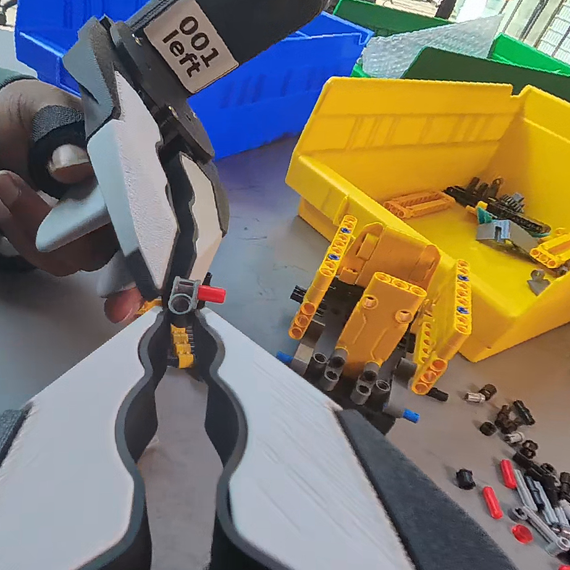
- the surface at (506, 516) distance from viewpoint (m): 0.25
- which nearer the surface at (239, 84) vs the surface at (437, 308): surface at (437, 308)
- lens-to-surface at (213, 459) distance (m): 0.22
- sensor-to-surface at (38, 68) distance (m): 0.45
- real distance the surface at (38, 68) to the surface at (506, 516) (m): 0.49
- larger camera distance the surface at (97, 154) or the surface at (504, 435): surface at (504, 435)
